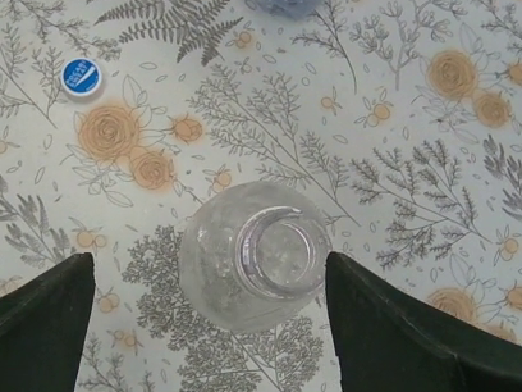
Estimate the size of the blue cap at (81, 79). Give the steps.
Actual size ~ 2.9 cm
Endpoints: (81, 58), (81, 99)
Apparent size = 99 - 58 = 41 px
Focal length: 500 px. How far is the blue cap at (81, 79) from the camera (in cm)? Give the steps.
Depth = focal length * actual size / apparent size = 500 * 2.9 / 41 = 35.4 cm
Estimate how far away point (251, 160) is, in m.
0.367
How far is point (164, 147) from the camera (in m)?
0.363
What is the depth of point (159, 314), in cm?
34.9
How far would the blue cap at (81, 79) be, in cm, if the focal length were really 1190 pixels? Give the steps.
Depth = focal length * actual size / apparent size = 1190 * 2.9 / 41 = 84.2 cm
